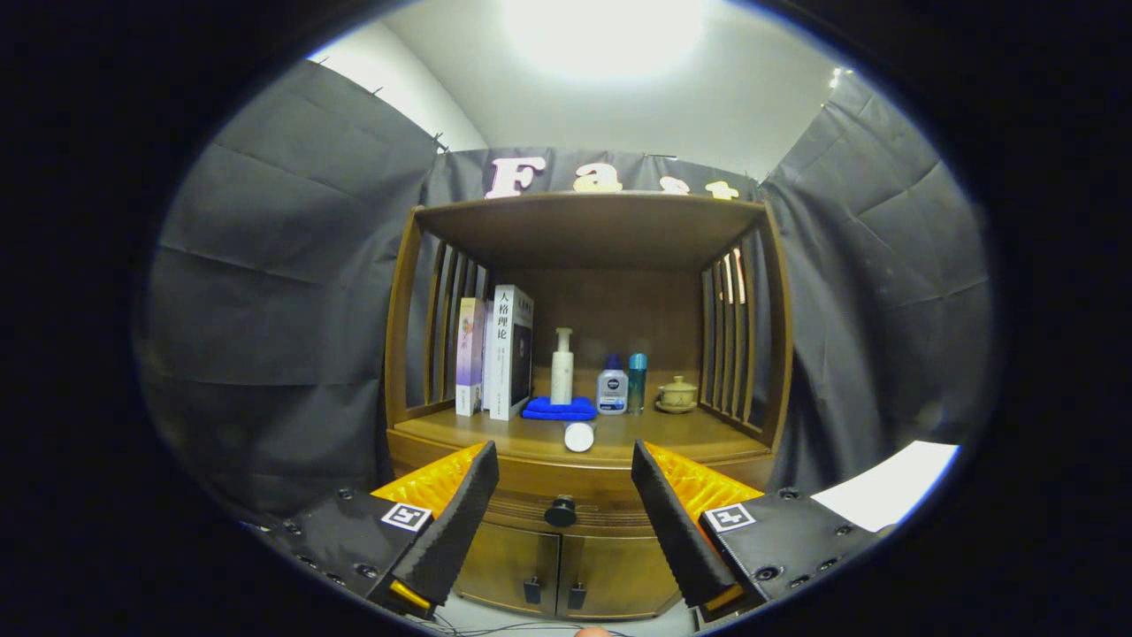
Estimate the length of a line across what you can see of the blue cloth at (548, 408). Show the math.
Actual span ≈ 12.8 cm
Opposite edges: (524, 408), (594, 408)
Span in pixels = 594 − 524 = 70 px
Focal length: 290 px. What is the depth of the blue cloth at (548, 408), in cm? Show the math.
Depth = focal length × actual span / span in pixels = 290 × 12.8 / 70 = 53.0 cm
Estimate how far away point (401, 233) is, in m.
0.980
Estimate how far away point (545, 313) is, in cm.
70.4
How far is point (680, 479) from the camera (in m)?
0.101
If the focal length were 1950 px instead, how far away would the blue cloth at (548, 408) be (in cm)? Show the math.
Depth = focal length × actual span / span in pixels = 1950 × 12.8 / 70 = 356.6 cm
